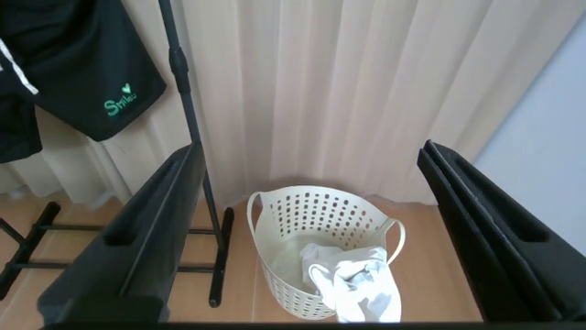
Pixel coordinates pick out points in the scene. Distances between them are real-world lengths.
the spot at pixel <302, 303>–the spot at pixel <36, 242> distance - 45 in
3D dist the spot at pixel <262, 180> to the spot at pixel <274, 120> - 14 in
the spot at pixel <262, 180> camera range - 50 in
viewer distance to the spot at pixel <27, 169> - 47 in
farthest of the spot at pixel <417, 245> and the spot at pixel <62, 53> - The spot at pixel <417, 245>
